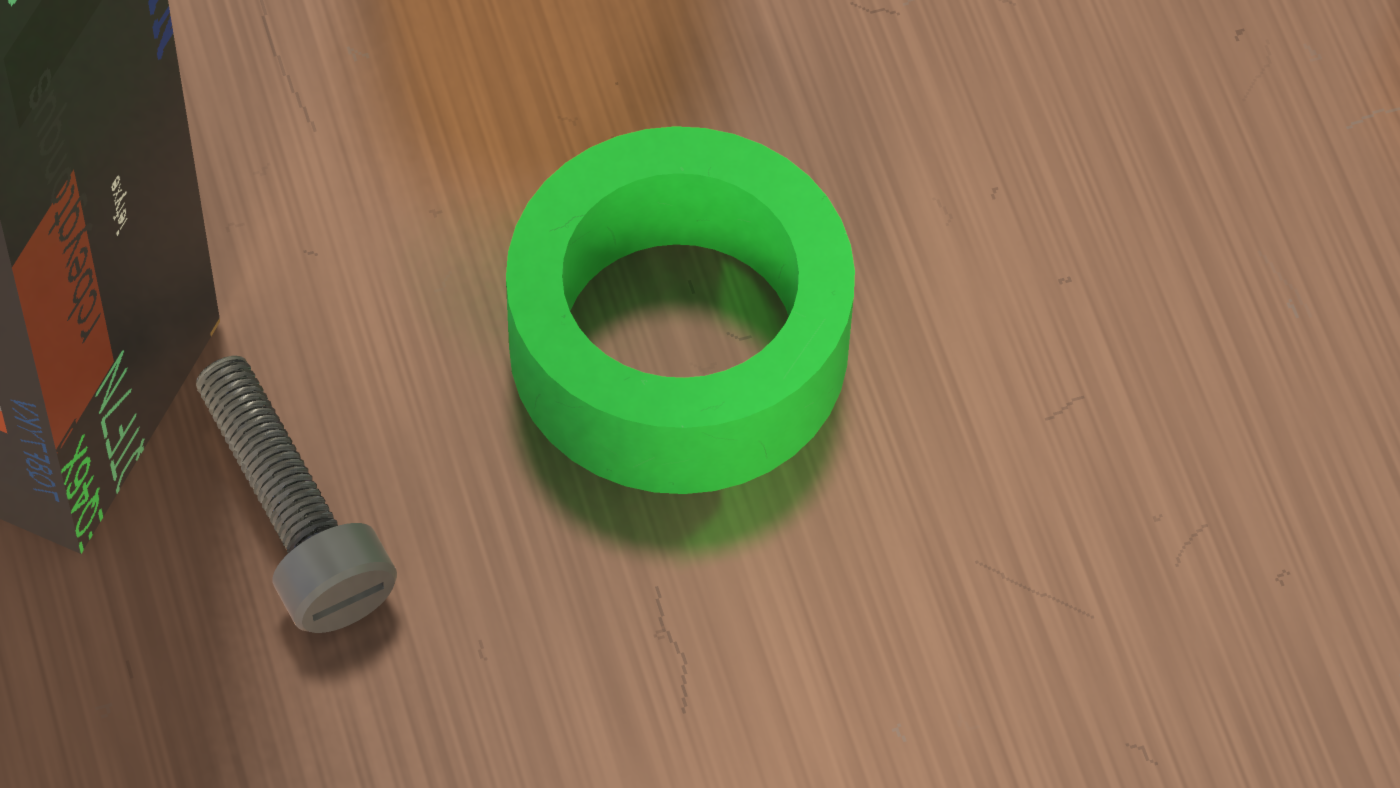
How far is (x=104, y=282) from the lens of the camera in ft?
1.801

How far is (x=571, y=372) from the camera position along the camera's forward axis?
57.7cm

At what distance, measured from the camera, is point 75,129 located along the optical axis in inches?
20.40

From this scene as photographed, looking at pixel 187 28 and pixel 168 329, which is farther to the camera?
pixel 187 28

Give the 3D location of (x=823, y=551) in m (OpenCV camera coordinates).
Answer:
(0.017, 0.021, 0.586)

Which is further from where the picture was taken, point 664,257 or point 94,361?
point 664,257

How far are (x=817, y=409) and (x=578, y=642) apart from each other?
0.046 meters

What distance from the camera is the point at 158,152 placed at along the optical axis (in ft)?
1.802

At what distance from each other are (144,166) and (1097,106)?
14.8 cm

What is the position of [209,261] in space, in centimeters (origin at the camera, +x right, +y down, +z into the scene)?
(-6.6, -1.8, 58.6)

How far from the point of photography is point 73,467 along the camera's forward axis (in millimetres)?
566

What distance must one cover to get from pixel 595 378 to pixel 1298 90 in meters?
0.118

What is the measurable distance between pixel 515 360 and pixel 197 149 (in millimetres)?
60

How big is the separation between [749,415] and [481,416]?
42 millimetres

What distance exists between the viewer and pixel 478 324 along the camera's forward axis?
1.974ft

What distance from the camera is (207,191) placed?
61.1cm

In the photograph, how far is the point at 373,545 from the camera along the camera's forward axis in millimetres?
571

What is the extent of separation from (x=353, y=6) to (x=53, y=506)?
9.6 cm

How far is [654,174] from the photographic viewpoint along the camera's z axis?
1.941ft

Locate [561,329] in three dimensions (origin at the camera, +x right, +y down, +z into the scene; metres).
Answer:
(-0.019, -0.009, 0.580)

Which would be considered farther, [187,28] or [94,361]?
[187,28]
